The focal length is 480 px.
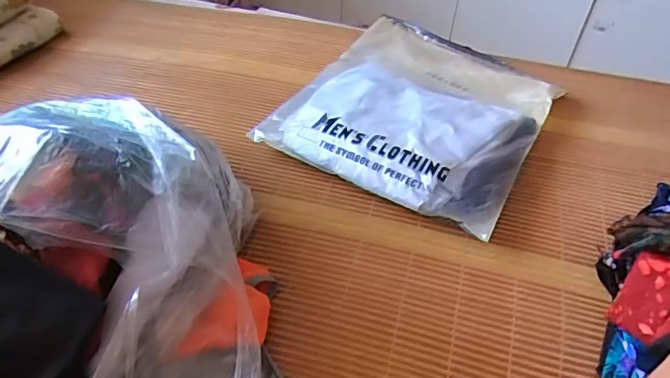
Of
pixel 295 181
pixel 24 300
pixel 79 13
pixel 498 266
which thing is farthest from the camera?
pixel 79 13

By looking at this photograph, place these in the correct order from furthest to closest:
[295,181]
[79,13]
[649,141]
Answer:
[79,13]
[649,141]
[295,181]

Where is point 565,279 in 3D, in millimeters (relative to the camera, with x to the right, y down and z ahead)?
(278, 109, 580)

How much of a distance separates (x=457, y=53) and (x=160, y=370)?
714mm

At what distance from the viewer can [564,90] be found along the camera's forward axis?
2.671 feet

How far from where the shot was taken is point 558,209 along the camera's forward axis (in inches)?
25.92

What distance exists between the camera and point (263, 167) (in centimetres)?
69.3

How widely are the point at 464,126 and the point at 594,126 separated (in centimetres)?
24.1

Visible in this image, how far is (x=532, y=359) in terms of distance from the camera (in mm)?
520

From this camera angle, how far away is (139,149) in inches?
19.37

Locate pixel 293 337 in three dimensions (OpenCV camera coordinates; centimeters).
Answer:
(-4.5, 16.1, 52.8)

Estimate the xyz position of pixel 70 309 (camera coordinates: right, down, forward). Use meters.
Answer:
(-0.227, 0.103, 0.418)

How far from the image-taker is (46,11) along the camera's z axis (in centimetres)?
94.4

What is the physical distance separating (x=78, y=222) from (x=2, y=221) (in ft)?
0.182

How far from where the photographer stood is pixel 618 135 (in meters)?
0.761

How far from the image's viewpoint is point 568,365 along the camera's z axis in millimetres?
516

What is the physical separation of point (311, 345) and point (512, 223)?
308mm

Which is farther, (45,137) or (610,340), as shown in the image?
(610,340)

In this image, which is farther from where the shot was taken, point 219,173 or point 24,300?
point 219,173

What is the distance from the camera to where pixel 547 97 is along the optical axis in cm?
80.2

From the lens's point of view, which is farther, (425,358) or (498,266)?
(498,266)

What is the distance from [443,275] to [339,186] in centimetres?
18.4

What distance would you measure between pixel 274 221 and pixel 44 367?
299 millimetres
